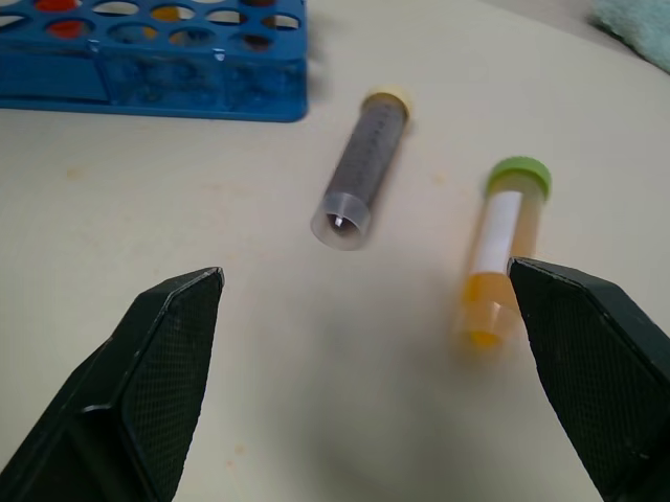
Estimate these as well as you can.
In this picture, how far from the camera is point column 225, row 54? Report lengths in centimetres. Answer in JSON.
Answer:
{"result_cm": 24.3}
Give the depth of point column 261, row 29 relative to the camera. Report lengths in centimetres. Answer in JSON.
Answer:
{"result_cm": 26.7}
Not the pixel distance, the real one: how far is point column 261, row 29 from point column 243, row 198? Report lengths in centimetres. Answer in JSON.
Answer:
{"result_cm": 11.9}
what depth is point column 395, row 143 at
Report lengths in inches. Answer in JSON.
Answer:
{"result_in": 10.0}
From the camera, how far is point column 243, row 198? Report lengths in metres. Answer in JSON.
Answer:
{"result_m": 0.235}
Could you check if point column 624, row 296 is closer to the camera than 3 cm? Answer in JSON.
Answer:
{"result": false}
